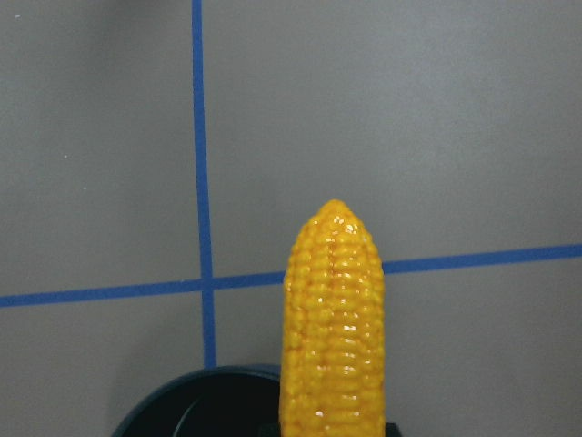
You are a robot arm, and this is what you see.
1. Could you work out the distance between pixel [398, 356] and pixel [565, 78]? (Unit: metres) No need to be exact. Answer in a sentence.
It's about 0.26 m.
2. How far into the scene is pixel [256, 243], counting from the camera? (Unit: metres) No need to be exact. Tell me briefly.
0.35 m or so.
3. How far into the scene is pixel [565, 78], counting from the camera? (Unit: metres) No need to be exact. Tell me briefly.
Looks like 0.34 m.
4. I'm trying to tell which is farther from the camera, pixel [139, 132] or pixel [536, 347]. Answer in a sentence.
Pixel [139, 132] is more distant.
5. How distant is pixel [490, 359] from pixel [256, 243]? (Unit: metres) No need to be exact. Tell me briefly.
Around 0.20 m.
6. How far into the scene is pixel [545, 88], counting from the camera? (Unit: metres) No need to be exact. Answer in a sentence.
Its depth is about 0.35 m.
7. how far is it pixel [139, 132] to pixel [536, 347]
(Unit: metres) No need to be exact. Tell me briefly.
Roughly 0.37 m.
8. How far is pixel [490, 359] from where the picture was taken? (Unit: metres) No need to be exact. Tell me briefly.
Approximately 0.31 m.
